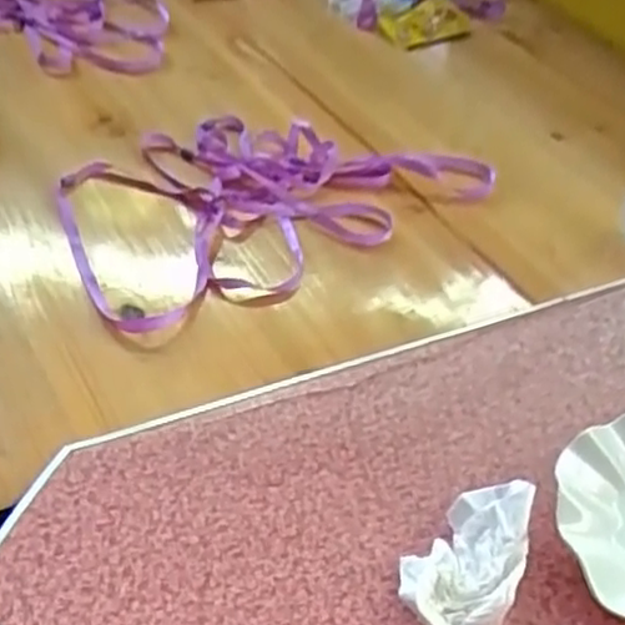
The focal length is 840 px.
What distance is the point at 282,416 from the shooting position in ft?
1.74

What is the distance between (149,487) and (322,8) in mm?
721

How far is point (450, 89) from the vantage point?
1.06m

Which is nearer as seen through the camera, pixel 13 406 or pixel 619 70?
pixel 13 406

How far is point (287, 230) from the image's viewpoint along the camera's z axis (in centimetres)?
73.9

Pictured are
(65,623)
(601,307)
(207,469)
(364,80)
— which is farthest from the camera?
(364,80)

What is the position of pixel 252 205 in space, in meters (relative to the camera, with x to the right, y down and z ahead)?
(-0.053, -0.090, 0.752)

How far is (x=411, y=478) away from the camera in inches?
19.60

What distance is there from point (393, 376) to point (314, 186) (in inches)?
10.74

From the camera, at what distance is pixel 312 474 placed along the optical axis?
0.49 m

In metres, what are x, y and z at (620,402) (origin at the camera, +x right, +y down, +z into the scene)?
(0.201, 0.060, 0.549)

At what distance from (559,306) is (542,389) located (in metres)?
0.09

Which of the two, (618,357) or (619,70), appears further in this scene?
(619,70)

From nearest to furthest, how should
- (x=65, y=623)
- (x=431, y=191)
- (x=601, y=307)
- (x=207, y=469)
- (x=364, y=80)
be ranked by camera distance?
(x=65, y=623)
(x=207, y=469)
(x=601, y=307)
(x=431, y=191)
(x=364, y=80)

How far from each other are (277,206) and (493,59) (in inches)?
16.19

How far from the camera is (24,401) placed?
582 millimetres

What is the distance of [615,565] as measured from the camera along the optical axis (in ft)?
1.44

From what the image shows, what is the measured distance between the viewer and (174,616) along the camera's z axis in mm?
417

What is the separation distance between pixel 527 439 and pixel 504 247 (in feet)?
0.79

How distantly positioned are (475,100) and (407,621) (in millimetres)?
778

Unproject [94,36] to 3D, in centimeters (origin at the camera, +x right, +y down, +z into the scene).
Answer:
(-24.2, -29.8, 98.3)

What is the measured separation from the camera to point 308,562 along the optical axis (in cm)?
44.7
